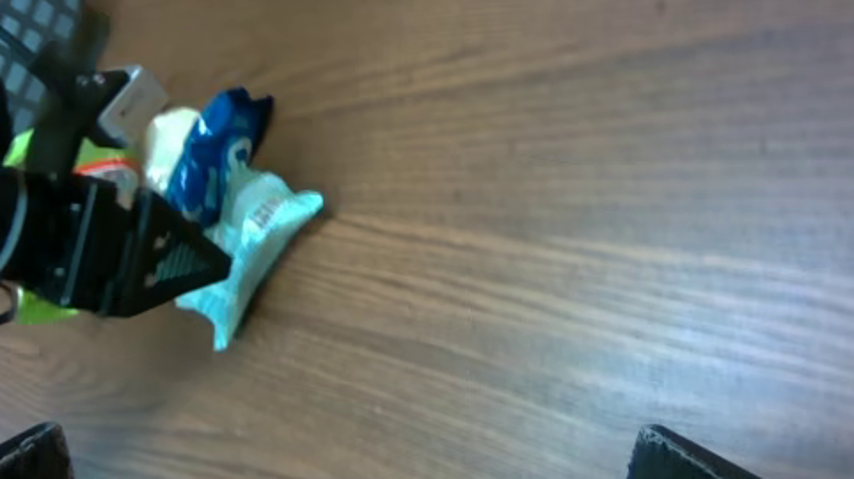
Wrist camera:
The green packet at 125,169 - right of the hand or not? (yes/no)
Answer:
No.
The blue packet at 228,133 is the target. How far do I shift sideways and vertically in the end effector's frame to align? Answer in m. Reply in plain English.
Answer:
To line the gripper up with the blue packet at 228,133 in its own frame, it should move 0.091 m to the left and 0.034 m down.
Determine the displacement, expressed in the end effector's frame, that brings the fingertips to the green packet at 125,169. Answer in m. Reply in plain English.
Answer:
The TCP reaches the green packet at 125,169 after a tool-frame translation of 0.182 m to the left, 0.067 m down and 0.376 m forward.
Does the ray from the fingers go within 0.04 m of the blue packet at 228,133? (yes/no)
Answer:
No.
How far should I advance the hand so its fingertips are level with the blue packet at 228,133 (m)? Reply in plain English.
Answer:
The fingertips would draw even with the blue packet at 228,133 after a forward move of 0.357 m.
